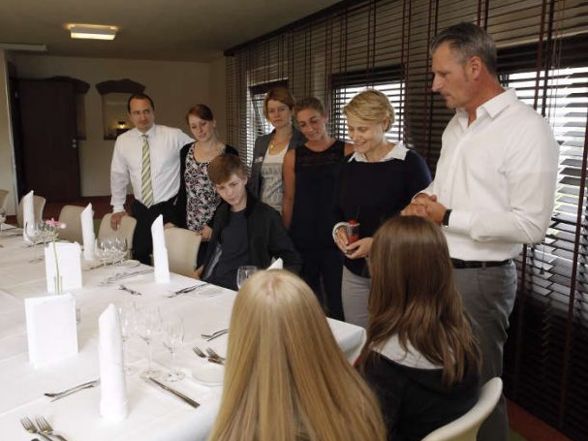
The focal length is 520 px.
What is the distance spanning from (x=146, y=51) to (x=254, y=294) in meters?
8.78

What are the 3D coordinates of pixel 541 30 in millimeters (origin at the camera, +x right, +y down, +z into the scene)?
(1204, -925, 2527)

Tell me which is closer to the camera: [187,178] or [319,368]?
[319,368]

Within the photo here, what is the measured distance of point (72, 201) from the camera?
32.1ft

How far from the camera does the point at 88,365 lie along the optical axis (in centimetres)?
154

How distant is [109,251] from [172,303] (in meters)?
0.64

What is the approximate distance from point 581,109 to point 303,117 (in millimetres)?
1413

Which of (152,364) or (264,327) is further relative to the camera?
(152,364)

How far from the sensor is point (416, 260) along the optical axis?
1.35 meters

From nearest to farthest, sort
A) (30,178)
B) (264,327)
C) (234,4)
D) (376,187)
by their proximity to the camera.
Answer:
(264,327) → (376,187) → (234,4) → (30,178)

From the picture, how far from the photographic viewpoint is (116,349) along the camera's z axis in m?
1.28

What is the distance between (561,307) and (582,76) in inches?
43.8

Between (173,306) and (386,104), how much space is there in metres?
1.28

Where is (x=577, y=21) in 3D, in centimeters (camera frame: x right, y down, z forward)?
(134, -94, 245)

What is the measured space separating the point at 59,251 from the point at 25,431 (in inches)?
45.3

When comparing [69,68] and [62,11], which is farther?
[69,68]

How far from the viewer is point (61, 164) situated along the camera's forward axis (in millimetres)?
9702

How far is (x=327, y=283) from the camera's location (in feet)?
9.93

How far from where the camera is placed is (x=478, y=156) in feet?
6.04

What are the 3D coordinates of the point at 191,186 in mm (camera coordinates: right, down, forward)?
(-681, -225, 3492)

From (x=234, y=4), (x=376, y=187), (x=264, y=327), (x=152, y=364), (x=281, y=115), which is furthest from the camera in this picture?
(x=234, y=4)

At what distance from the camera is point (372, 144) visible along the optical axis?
242cm

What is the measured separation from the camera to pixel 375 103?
2354 millimetres
